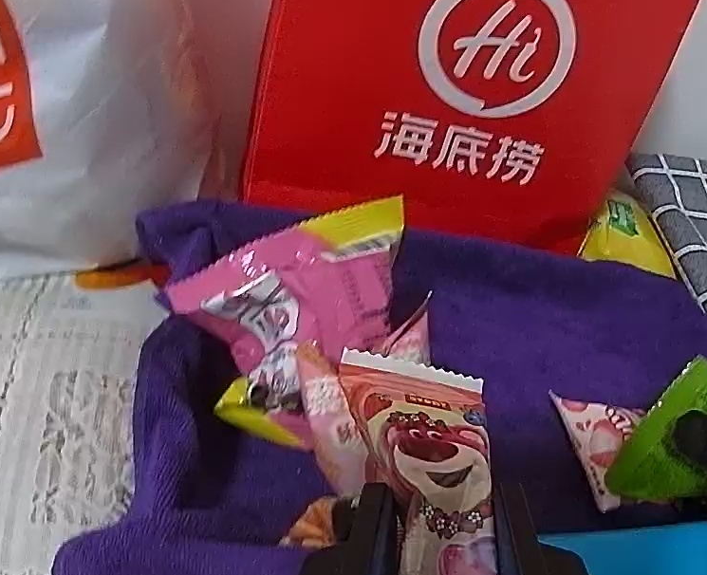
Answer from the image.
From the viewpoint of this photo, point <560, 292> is 363 mm away.
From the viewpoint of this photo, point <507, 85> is 292 mm away.
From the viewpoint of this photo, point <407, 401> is 130 mm away.
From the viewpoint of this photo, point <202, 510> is 176 mm away.
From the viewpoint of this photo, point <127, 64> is 235 mm away.
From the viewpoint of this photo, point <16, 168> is 235 mm away.
